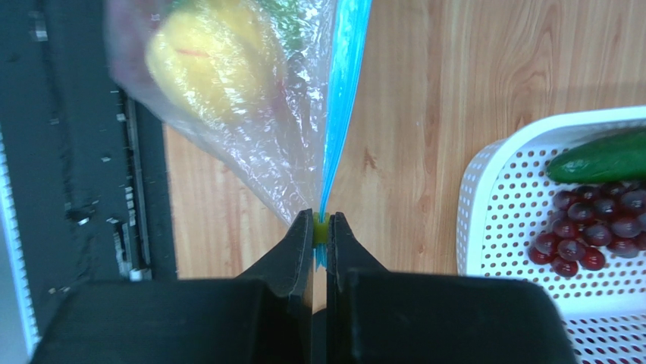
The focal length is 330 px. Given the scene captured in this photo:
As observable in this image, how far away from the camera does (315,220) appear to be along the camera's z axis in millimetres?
130

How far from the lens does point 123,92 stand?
0.314m

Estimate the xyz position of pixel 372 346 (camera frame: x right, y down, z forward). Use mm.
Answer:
(5, 15, 30)

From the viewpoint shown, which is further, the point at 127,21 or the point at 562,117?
the point at 127,21

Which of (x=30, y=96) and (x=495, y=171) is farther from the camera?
(x=30, y=96)

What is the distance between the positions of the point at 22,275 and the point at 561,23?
0.598m

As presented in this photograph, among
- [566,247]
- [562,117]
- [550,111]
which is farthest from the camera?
[550,111]

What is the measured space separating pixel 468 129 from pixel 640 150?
0.144 meters

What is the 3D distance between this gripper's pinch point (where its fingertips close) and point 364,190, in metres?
0.193

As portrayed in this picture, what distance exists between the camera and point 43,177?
0.320 metres

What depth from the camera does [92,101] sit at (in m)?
0.312

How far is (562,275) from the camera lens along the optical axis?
30.9cm

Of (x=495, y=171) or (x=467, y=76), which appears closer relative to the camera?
(x=495, y=171)

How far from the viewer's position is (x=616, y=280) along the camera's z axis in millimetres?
354

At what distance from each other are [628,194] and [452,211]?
14.7 cm

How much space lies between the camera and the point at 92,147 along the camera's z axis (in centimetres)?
31.9

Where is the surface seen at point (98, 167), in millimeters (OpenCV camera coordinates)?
(-219, -12, 323)

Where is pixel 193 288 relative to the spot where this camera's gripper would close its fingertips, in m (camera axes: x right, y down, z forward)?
(-0.012, -0.006, -0.116)

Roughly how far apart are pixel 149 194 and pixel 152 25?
16.3 cm

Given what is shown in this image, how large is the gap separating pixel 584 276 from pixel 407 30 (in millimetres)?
325

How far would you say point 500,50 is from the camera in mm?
314

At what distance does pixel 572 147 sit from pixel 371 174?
0.665 ft

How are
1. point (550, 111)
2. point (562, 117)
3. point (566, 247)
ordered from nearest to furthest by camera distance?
point (562, 117), point (566, 247), point (550, 111)

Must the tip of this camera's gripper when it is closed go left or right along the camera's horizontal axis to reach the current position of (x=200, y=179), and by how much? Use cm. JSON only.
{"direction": "left", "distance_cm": 12.0}

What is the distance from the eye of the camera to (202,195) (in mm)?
334

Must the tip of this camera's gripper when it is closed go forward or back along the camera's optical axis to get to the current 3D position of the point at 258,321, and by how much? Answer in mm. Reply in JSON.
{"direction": "back", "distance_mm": 114}

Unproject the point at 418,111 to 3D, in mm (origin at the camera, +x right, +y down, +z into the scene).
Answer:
(98, -67, 323)
